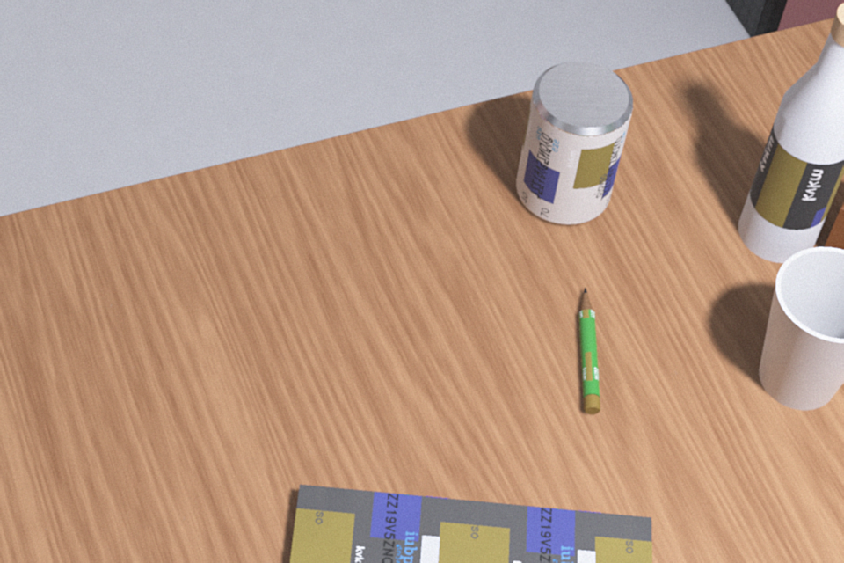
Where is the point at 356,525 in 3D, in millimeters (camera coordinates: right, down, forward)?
(-43, 161, 1132)

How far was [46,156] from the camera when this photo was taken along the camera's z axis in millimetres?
2479

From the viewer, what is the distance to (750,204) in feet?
4.25

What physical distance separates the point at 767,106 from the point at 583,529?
44.5 cm

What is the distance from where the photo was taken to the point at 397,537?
3.706 feet

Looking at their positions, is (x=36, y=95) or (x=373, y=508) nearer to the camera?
(x=373, y=508)

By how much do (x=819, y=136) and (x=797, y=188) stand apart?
0.06 metres

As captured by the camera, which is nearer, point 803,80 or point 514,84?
point 803,80

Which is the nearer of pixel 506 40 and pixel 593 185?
pixel 593 185

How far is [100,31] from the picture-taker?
2637 millimetres

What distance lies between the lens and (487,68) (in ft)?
8.70

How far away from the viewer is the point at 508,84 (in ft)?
8.64

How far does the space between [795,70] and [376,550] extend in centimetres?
58.4

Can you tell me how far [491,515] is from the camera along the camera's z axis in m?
1.14

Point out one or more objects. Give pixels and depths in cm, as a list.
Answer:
- marker (589, 357): 123.0 cm
- cup (793, 347): 117.1 cm

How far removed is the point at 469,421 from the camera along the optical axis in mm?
1204

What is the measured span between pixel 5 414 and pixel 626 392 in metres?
0.43

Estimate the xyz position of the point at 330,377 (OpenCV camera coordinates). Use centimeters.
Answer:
(-6.5, 6.8, 121.7)
